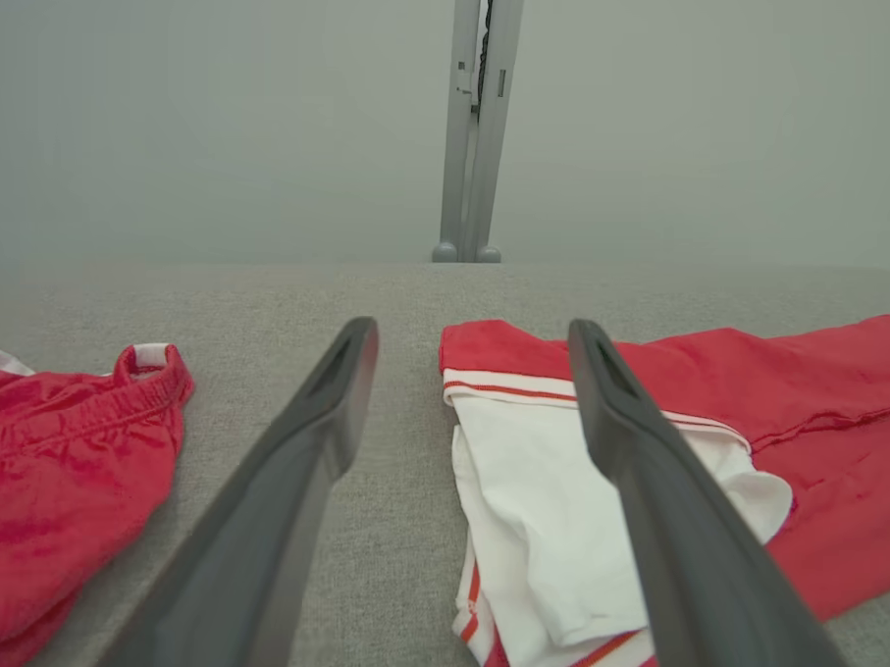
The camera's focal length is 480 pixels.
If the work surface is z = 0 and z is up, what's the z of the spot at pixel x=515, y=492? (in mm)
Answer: 16mm.
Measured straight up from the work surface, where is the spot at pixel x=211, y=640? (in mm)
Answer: 136mm.
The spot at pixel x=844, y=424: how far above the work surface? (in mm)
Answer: 0mm.
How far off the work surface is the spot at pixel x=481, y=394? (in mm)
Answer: 34mm.
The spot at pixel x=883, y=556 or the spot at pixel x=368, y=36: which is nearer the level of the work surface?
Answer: The spot at pixel x=883, y=556.
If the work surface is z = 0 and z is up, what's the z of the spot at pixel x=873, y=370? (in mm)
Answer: 16mm.
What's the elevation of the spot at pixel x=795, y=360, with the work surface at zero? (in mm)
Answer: 22mm.
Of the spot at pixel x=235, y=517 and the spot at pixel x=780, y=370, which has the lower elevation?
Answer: The spot at pixel x=780, y=370.
